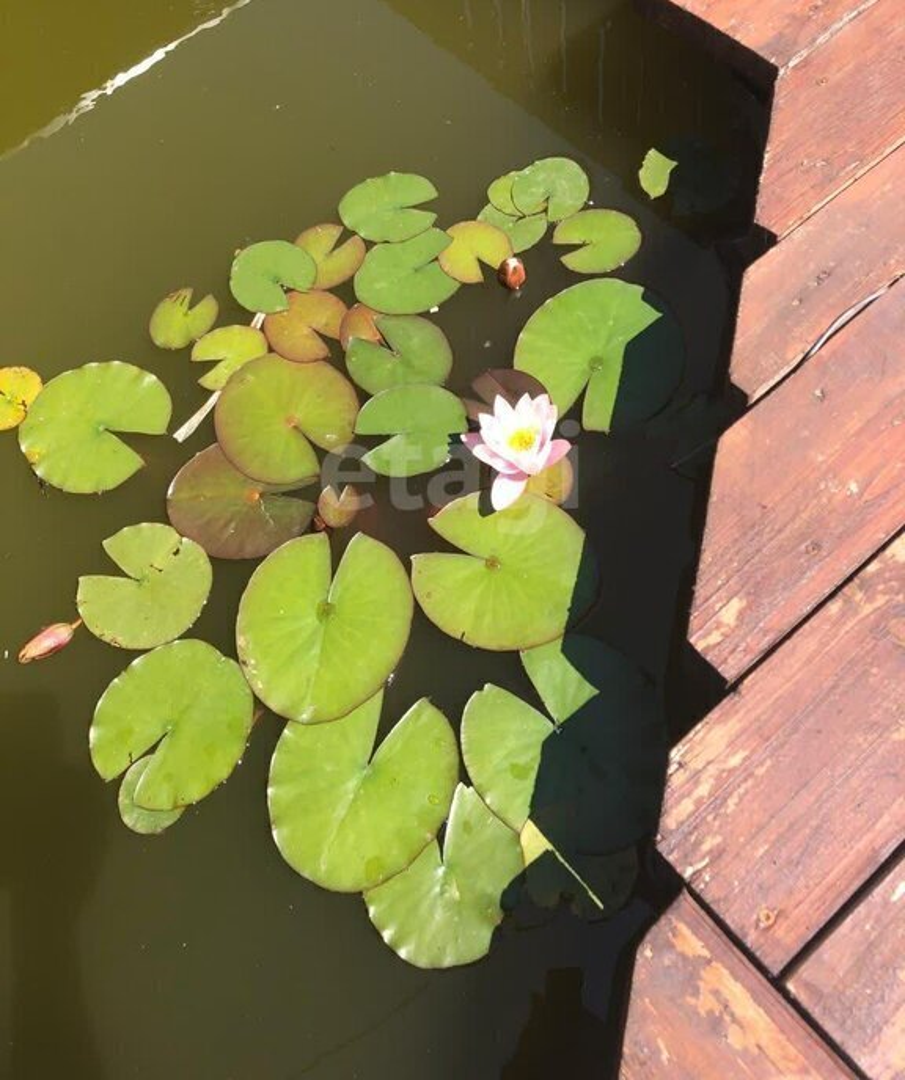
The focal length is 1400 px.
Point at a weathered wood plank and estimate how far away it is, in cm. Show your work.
Position in the image: (712, 1013)
Opposite edges: (635, 961), (838, 1079)
Size in the image = √((838 - 635)² + (1079 - 961)²) = 235 px
True size ≈ 15.2 cm
Distance from the camera = focal length × true size / size in the image = 1400 × 15.2 / 235 = 90.6 cm
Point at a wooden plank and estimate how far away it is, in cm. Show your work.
Position in the image: (817, 277)
Opposite edges: (732, 380), (902, 148)
Size in the image = √((902 - 732)² + (380 - 148)²) = 288 px
True size ≈ 22.9 cm
Distance from the camera = focal length × true size / size in the image = 1400 × 22.9 / 288 = 111.3 cm
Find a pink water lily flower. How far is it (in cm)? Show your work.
Position in the image: (517, 445)
Opposite edges: (492, 504), (539, 394)
Size in the image = √((539 - 492)² + (504 - 394)²) = 120 px
True size ≈ 9.8 cm
Distance from the camera = focal length × true size / size in the image = 1400 × 9.8 / 120 = 114.3 cm
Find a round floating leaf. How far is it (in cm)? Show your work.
Position in the image: (362, 795)
Opposite edges: (282, 854), (450, 727)
Size in the image = √((450 - 282)² + (854 - 727)²) = 211 px
True size ≈ 16.3 cm
Distance from the camera = focal length × true size / size in the image = 1400 × 16.3 / 211 = 108.2 cm
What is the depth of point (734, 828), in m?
0.94
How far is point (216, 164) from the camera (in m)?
1.44
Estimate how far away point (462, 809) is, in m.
1.08
